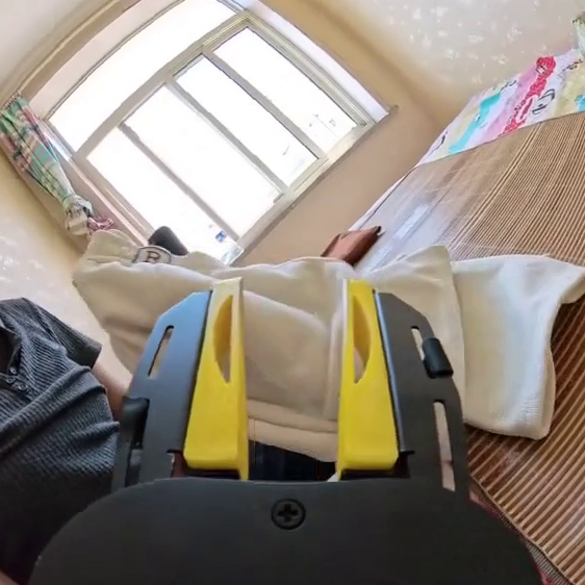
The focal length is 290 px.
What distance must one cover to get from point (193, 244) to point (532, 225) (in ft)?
6.191

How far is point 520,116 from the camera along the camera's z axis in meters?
0.693

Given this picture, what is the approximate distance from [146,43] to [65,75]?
0.714m

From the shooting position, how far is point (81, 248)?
1.608 metres

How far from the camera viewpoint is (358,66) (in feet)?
5.391

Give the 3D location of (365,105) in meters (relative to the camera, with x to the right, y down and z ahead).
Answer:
(0.532, -1.341, 1.821)

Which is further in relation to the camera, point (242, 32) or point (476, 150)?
point (242, 32)

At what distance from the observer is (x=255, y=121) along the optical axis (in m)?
1.848

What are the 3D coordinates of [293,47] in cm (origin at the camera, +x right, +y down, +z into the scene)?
(0.9, -183.0, 173.9)

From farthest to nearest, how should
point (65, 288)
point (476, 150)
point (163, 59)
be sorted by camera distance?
1. point (163, 59)
2. point (65, 288)
3. point (476, 150)

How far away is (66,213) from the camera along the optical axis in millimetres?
1438

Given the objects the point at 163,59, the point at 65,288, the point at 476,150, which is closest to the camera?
the point at 476,150

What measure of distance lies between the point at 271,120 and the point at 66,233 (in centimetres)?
160.8

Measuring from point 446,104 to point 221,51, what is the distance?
66.68 inches

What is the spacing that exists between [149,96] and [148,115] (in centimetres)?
15.8

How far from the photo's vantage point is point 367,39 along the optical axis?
1528mm

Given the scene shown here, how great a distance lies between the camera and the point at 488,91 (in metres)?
1.140

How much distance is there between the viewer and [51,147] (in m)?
1.421

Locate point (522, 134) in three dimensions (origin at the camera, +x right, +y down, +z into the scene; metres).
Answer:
(0.657, -0.447, 0.609)

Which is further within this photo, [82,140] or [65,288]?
[82,140]

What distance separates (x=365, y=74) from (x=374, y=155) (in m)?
0.617

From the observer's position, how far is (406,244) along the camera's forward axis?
2.533 ft

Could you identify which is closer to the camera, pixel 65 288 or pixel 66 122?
pixel 65 288
